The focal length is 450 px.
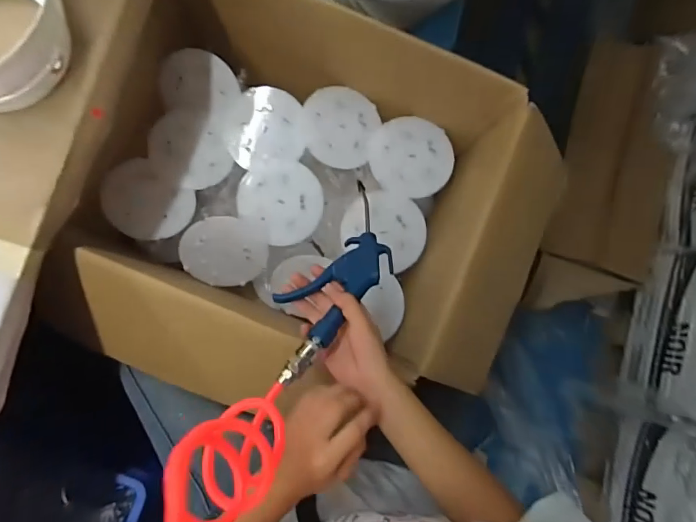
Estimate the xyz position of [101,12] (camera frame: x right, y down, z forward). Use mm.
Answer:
(-257, -259, 453)

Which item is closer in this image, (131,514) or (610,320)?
(131,514)

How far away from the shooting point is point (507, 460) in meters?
1.250

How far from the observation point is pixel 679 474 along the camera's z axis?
94.8 cm

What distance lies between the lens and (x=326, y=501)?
19.97 inches

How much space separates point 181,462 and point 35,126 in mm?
373

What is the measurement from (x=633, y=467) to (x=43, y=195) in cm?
125.6

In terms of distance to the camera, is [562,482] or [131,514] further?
[562,482]

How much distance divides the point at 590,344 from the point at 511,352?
0.202 meters

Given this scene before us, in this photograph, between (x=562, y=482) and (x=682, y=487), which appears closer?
(x=682, y=487)

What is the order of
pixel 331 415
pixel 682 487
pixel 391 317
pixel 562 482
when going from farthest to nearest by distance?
pixel 562 482
pixel 682 487
pixel 391 317
pixel 331 415

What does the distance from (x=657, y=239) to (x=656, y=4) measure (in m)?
0.657

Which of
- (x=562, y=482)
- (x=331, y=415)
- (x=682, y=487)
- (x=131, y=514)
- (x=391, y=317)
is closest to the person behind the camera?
(x=331, y=415)

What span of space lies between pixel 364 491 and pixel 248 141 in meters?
0.521

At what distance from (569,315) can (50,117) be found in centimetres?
127.4

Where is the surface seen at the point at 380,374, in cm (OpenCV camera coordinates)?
(3.1, 11.2, 44.1)

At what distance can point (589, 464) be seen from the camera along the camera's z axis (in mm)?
1177

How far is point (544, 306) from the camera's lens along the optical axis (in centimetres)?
114.8

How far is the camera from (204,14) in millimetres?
661

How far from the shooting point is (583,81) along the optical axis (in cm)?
121.8

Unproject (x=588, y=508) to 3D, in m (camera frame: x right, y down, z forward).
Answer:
(0.610, 0.632, 1.169)

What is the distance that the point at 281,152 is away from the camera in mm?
687

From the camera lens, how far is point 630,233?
121.3 centimetres
